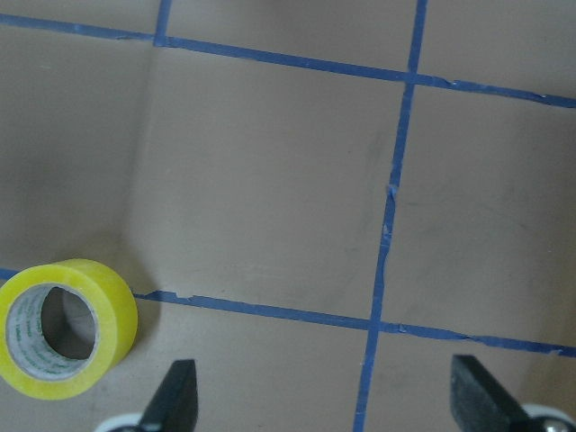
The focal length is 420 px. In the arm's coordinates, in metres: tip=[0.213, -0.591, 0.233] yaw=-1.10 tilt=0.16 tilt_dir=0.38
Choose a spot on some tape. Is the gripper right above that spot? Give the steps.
Tape: pixel (32, 368)
Going straight down, the gripper lands at: (300, 293)
Offset right in the picture ≈ -0.232 m
Offset up in the picture ≈ -0.057 m
Picture right, in the arm's axes = (cos(yaw), sin(yaw)) = (cos(-1.10), sin(-1.10)) = (0.454, -0.891)
Picture up, in the arm's axes = (-sin(yaw), cos(yaw)) = (0.891, 0.454)
Move = offset right × picture right + offset up × picture up = -0.232 × (0.454, -0.891) + (-0.057) × (0.891, 0.454) = (-0.156, 0.181) m
Target = tip + move = (0.213, -0.591) + (-0.156, 0.181) = (0.057, -0.410) m
Length of the move = √((-0.156)² + 0.181²) = 0.239 m
Lined up (within 0.02 m)? 0.239 ≥ 0.02, so no
